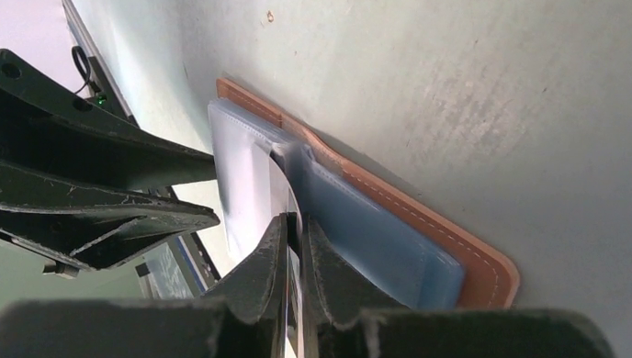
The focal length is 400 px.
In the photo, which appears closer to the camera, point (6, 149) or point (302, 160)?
point (302, 160)

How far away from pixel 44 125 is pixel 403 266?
7.32 inches

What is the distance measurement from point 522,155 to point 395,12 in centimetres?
4.5

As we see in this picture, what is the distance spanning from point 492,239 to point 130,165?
0.616 ft

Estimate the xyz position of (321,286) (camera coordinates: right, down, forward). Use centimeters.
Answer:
(0.1, 2.2, 8.2)

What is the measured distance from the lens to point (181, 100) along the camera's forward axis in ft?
0.879

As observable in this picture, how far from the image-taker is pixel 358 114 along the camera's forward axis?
4.74 inches

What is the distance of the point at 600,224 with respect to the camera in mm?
75

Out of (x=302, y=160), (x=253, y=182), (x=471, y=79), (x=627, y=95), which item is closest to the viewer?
(x=627, y=95)

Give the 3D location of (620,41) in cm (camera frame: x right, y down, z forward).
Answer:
(4.8, -2.2, 6.4)

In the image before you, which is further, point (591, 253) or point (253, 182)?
point (253, 182)

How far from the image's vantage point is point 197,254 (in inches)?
14.92

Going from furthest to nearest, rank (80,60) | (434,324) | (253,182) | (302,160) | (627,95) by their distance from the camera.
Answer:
(80,60), (253,182), (302,160), (627,95), (434,324)

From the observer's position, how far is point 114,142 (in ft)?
0.653

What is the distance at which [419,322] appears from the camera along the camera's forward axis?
0.106 ft

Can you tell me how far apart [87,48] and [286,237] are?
0.584 m

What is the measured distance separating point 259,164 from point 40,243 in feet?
0.392

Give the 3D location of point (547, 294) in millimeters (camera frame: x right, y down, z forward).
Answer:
(51, 25, 88)

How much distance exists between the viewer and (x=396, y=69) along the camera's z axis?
103mm

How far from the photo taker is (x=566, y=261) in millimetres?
82

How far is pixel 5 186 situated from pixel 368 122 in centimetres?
15.5

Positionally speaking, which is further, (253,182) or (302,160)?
(253,182)

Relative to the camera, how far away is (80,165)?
0.697ft
